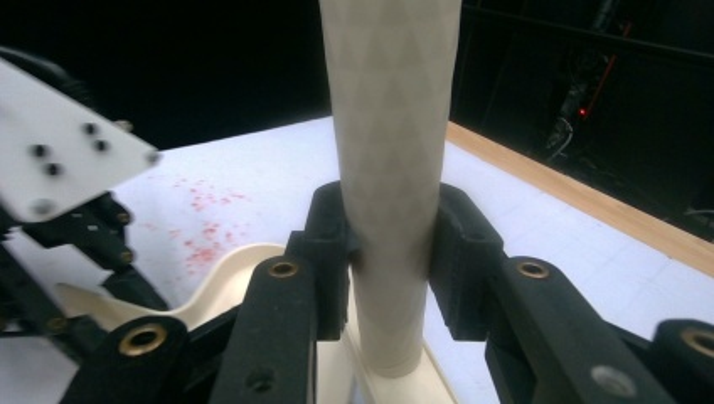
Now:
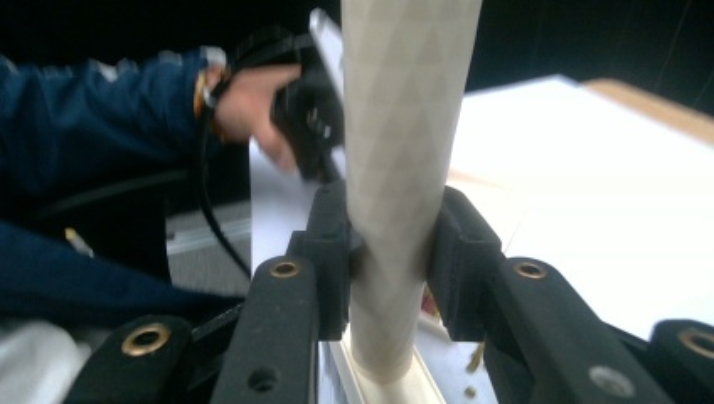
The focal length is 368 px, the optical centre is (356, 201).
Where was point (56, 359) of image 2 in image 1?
out of view
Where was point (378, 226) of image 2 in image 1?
moved
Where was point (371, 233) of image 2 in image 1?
moved
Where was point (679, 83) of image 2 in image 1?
[468, 109]
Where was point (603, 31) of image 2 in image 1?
hidden
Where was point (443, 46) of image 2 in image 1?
moved
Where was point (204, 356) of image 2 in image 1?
on the gripper
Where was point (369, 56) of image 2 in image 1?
moved
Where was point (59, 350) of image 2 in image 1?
out of view
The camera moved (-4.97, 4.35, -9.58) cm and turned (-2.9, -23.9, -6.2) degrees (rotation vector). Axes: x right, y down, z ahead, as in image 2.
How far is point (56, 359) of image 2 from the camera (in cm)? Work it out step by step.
Same point in image 1: out of view, so can't triangulate
Depth by eye ~ 24.8 cm
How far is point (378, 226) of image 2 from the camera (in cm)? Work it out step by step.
Same point in image 1: it moved, so can't triangulate
Depth by eye ~ 8.5 cm
